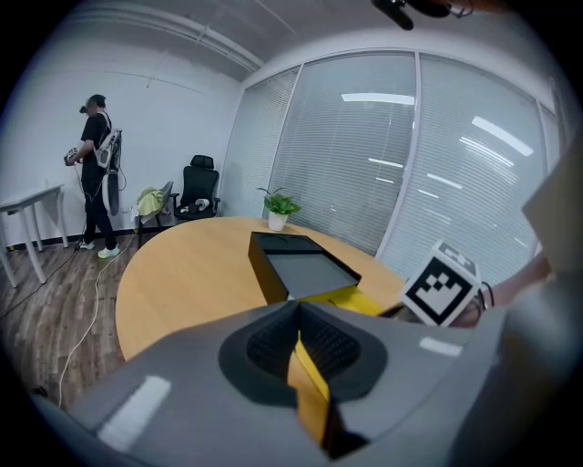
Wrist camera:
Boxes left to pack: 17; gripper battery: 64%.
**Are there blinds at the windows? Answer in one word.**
Yes

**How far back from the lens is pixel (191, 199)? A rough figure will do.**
Roughly 6 ft.

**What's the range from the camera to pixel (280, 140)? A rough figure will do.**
Roughly 4 ft.

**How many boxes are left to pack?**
There are 17 boxes left to pack.

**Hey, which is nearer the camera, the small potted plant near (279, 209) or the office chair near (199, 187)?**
The small potted plant.

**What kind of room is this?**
An office-like room

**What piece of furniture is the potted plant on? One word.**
Table

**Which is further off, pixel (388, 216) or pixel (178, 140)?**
Pixel (178, 140).

